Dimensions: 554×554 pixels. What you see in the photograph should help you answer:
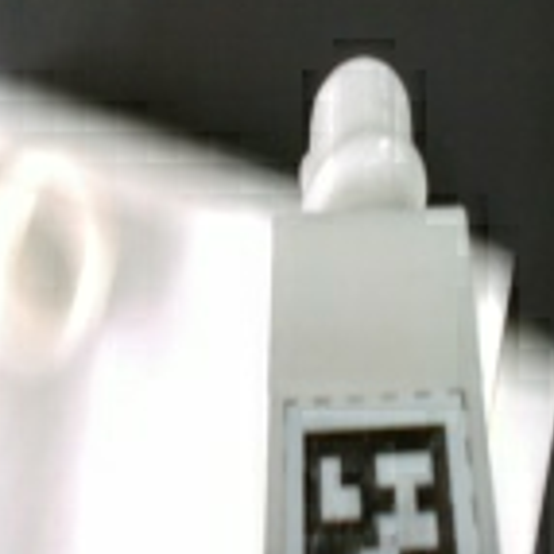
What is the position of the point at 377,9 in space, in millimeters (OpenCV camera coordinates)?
(33, -50, 201)

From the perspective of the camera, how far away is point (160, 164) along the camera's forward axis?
20.5 cm

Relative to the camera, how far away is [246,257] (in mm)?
208

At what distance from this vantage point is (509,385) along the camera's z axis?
212 millimetres

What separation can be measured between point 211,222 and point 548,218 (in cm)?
11.7

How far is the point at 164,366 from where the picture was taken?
0.689 ft

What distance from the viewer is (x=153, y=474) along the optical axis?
0.213 metres

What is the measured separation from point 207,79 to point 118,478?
81mm

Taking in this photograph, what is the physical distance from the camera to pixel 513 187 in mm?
206

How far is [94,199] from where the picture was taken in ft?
0.677

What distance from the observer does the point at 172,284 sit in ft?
0.683

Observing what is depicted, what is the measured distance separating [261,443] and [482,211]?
0.292ft

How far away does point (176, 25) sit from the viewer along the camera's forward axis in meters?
0.202

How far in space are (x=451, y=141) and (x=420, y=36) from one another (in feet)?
0.074

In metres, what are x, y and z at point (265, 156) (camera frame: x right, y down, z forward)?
(-0.004, -0.022, 0.205)

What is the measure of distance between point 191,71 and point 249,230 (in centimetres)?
3.4

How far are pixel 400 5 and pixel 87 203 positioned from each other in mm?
109

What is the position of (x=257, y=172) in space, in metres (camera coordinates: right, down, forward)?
(-0.006, -0.020, 0.205)
